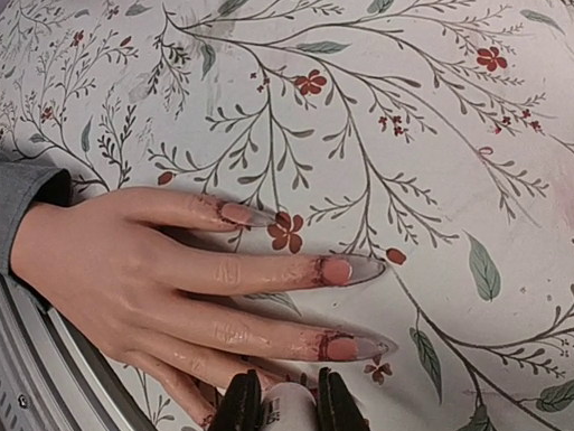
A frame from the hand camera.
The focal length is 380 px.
quick check: the point at (483, 80) or the point at (304, 88) closer to cam? Tell me briefly.
Closer: the point at (483, 80)
What's the range from the camera to the point at (179, 59)? Answer in a sentence.
Its depth is about 8.6 inches.
what is distance of the point at (7, 207) to the camera
Tell me briefly.
Close to 7.4 inches.
The point at (150, 378) is how far from the camera? Answer in a sentence.
The camera is 6.9 inches from the point at (150, 378).
What's the distance between the point at (7, 207) and the point at (472, 12)? Tell me briefly.
About 11.0 inches, straight-line.
